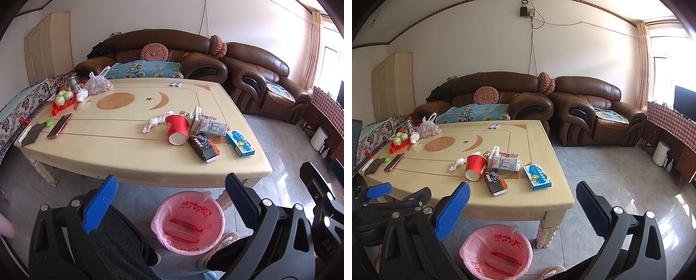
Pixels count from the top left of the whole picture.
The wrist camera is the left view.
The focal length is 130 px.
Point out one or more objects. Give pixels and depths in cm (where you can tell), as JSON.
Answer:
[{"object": "remote", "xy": [25, 133]}, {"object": "phone", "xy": [60, 126], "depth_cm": 42.3}, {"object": "dark box", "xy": [203, 146], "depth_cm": 36.5}, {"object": "cream table", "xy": [120, 150], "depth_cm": 37.8}, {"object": "crumpled white wrapper", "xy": [156, 122], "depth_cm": 44.9}, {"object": "tipped red paper cup", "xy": [176, 129], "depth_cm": 37.7}]

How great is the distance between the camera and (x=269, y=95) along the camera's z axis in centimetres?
120.2

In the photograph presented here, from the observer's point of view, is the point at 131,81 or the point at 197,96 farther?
the point at 131,81

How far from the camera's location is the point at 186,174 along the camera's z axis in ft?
1.104

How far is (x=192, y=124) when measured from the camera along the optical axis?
43.7 cm

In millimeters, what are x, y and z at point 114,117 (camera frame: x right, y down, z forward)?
(-237, -88, 507)

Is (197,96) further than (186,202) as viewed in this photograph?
Yes

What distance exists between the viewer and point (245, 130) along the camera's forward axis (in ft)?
1.594

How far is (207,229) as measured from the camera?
490 mm

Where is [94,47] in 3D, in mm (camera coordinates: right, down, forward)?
(-1152, -1340, 1364)

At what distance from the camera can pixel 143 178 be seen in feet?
1.146

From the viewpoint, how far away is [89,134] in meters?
0.422

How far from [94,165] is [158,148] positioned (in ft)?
0.658

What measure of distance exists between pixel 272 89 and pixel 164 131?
63.27 inches

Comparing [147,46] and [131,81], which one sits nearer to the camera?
[131,81]

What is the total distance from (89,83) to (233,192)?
0.898m

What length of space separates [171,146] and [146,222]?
0.505 meters

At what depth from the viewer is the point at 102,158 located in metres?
0.351
